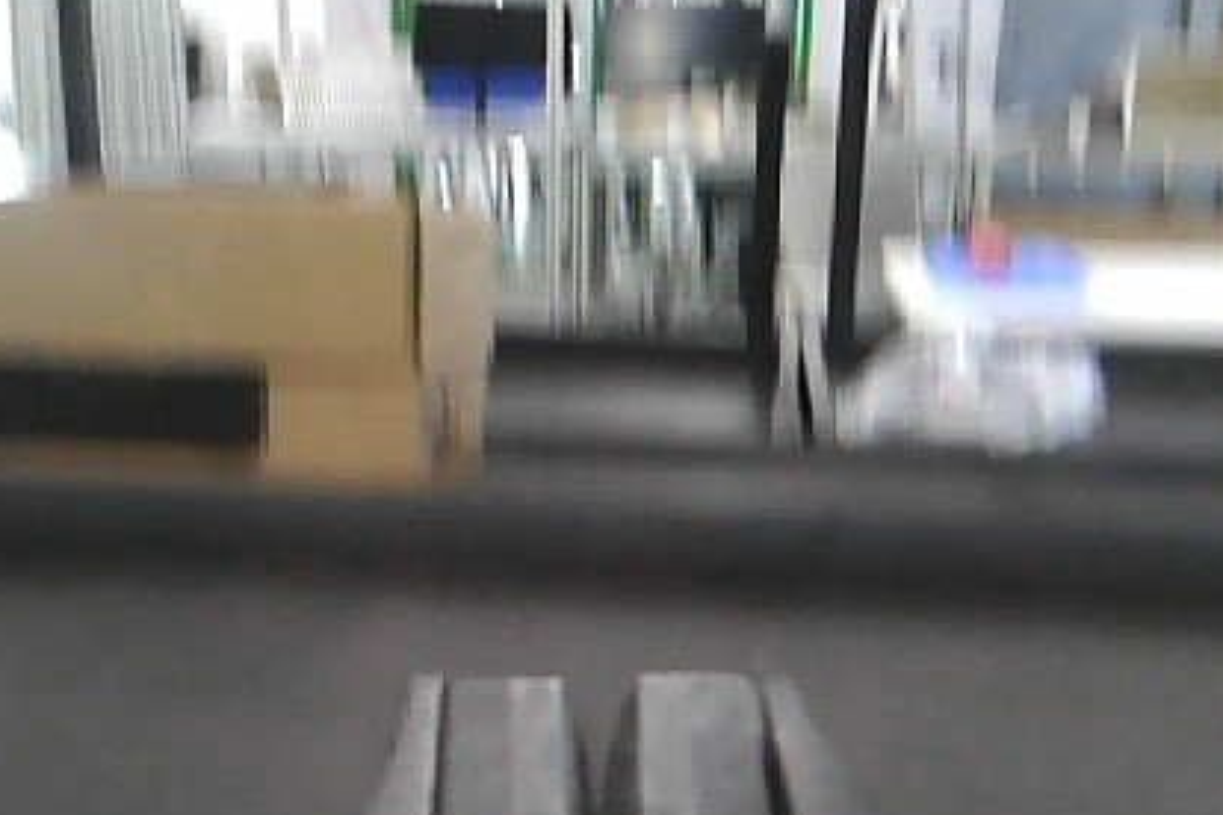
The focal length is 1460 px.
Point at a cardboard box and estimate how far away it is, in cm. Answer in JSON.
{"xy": [264, 332], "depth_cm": 102.8}
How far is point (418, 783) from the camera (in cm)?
9.4
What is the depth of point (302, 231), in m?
1.010
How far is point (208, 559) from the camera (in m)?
1.054
